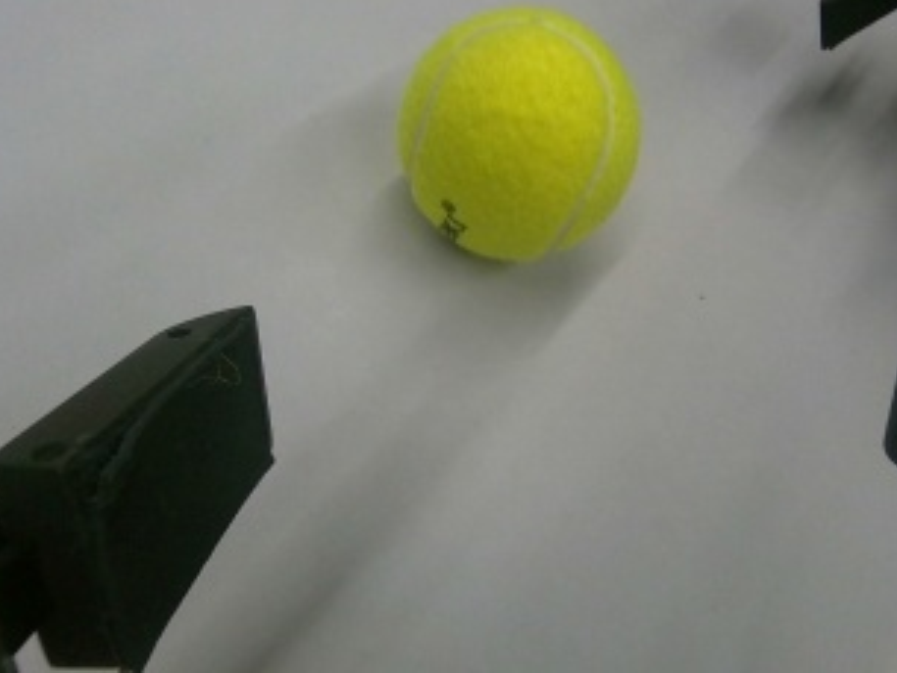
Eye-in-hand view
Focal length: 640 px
grip width for the tennis ball: 6.2 centimetres.
